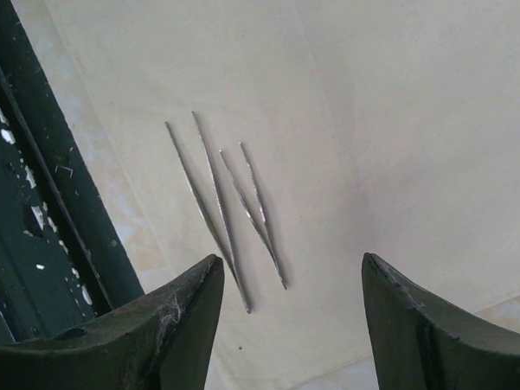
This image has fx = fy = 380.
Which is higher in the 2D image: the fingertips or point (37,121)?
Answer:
Point (37,121) is higher in the 2D image.
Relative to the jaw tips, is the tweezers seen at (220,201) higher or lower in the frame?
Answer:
In the frame, the tweezers seen at (220,201) appears higher than the jaw tips.
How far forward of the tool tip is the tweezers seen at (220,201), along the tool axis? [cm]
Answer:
Around 8.8 centimetres to go.
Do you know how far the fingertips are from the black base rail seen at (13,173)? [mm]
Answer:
About 236 millimetres.
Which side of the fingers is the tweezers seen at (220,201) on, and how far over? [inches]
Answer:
Approximately 2.0 inches to the left.
